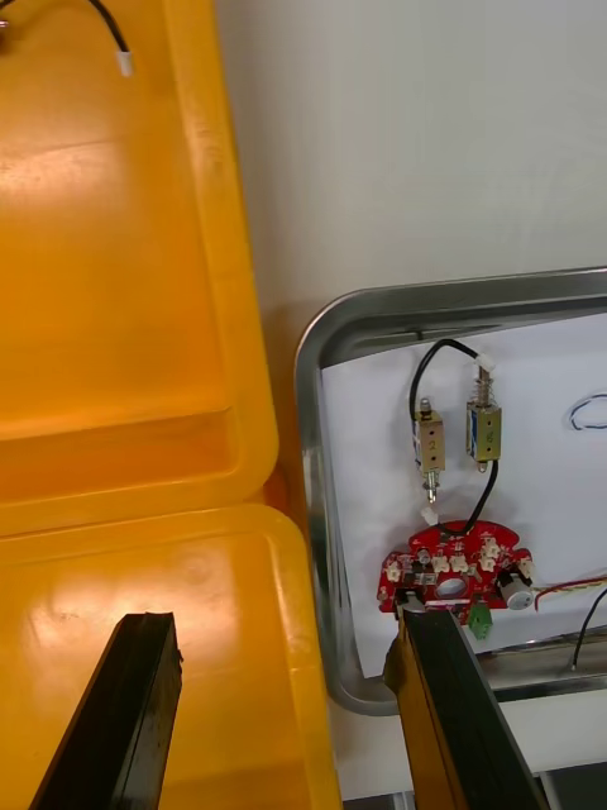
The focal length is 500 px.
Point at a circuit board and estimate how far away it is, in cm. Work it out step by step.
Location: (458, 575)
Opposite edges: (379, 584), (531, 564)
Size in the image = √((531 − 379)² + (584 − 564)²) = 153 px
True size ≈ 9.0 cm
Distance from the camera = focal length × true size ÷ size in the image = 500 × 9.0 ÷ 153 = 29.4 cm
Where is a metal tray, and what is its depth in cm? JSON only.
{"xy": [366, 322], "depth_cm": 23.6}
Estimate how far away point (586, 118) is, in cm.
23.6
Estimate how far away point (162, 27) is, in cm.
21.1
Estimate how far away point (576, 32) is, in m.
0.225
